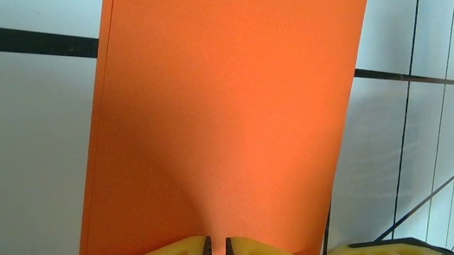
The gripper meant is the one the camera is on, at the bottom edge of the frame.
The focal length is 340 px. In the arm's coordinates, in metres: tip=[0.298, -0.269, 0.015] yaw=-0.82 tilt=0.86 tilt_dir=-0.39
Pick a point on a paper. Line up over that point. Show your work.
Paper: at (224, 91)
Spot straight below the gripper: (208, 247)
Error right in the picture ≈ 0.006 m
Error up in the picture ≈ 0.043 m
Picture right, in the arm's axes = (cos(yaw), sin(yaw)) = (cos(-0.82), sin(-0.82)) = (0.682, -0.731)
Picture up, in the arm's axes = (-sin(yaw), cos(yaw)) = (0.731, 0.682)
Move = error right × picture right + error up × picture up = 0.006 × (0.682, -0.731) + 0.043 × (0.731, 0.682) = (0.036, 0.025) m
Goal = tip + move = (0.298, -0.269) + (0.036, 0.025) = (0.334, -0.244) m
Length of the move = √(0.036² + 0.025²) = 0.044 m
Lined up to begin with (within 0.02 m)? 0.044 ≥ 0.02, so no
